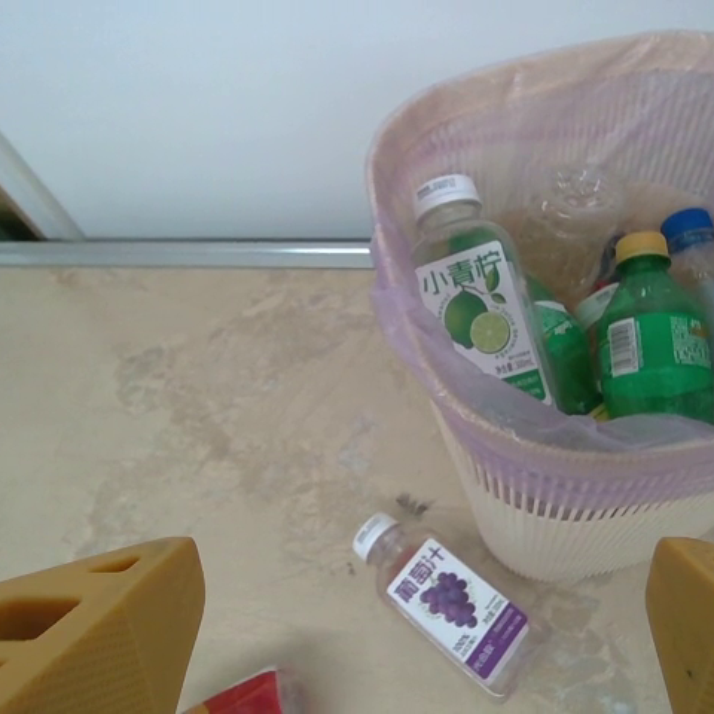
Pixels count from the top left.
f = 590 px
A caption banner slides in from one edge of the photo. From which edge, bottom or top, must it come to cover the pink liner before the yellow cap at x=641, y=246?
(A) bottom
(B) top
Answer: A
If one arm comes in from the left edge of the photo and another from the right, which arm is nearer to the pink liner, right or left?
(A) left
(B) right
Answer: B
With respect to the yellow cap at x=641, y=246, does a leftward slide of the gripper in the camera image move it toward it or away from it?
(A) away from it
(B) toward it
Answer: A
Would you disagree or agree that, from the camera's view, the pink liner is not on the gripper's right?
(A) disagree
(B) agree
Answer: A
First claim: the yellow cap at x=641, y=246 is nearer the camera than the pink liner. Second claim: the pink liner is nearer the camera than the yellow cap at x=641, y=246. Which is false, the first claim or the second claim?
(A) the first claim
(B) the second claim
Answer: A
